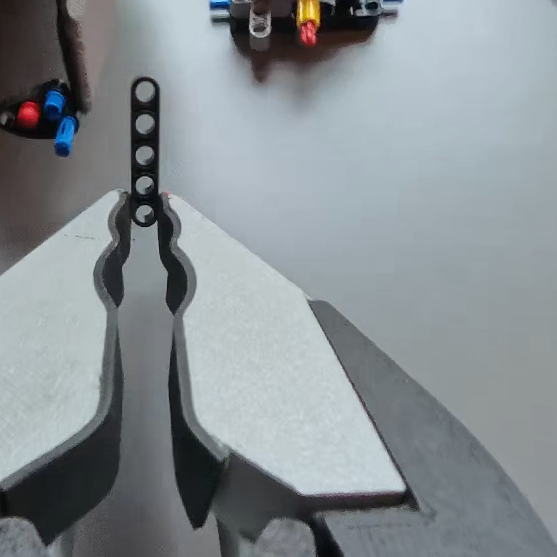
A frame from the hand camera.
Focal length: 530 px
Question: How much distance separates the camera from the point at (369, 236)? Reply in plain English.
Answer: Around 180 mm.

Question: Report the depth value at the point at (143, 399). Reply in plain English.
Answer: Estimated at 156 mm.

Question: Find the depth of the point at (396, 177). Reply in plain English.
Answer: Somewhere near 188 mm.

